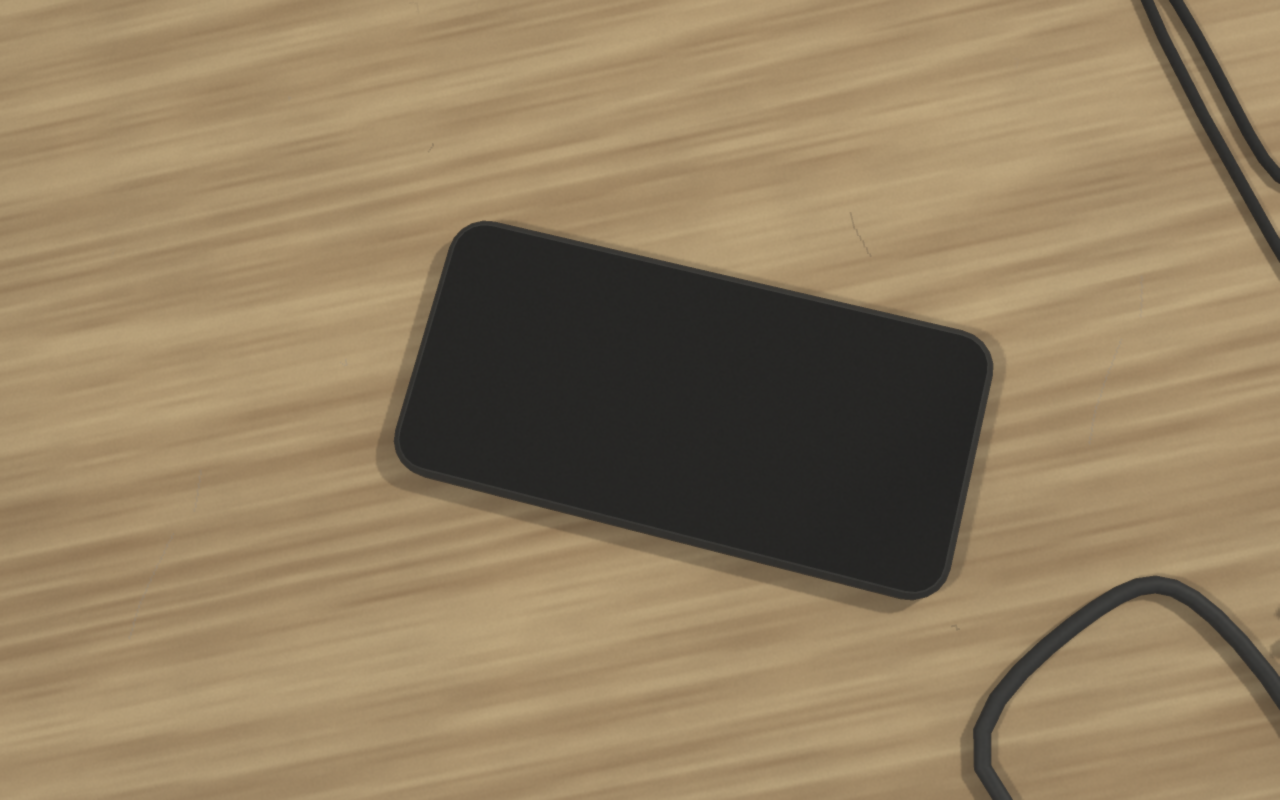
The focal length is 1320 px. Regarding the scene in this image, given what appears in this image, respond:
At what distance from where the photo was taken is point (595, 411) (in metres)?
0.36

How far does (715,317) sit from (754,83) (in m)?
0.07

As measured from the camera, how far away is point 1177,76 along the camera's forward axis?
1.246ft

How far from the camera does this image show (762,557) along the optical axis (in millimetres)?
355

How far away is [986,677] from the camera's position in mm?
353

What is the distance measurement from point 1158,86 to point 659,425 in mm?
175

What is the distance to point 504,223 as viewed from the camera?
386 mm

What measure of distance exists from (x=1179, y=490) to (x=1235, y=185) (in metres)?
0.09

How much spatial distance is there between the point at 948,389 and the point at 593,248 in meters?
0.11

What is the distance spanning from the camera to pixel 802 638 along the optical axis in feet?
1.18

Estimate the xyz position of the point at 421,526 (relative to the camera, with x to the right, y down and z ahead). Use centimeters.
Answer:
(-6.1, 3.6, 37.1)

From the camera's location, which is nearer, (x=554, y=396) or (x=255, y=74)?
(x=554, y=396)

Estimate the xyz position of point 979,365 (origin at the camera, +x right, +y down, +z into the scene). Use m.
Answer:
(0.093, -0.009, 0.361)

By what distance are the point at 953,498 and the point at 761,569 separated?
0.06m

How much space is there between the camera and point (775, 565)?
356mm

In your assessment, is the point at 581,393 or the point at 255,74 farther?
the point at 255,74

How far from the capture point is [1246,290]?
36.9cm

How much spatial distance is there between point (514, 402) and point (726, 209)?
0.08 metres

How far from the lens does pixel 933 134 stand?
38.3 cm

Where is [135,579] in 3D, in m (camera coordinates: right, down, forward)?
(-0.142, 0.051, 0.373)
